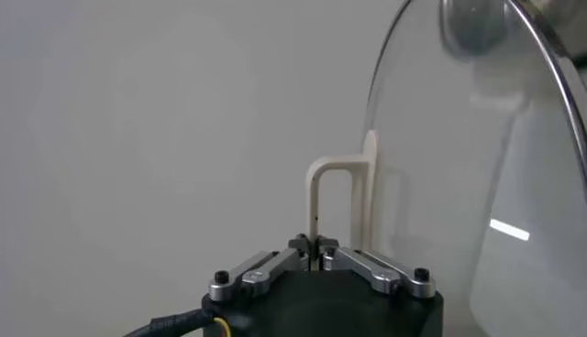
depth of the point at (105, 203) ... 62.2cm.
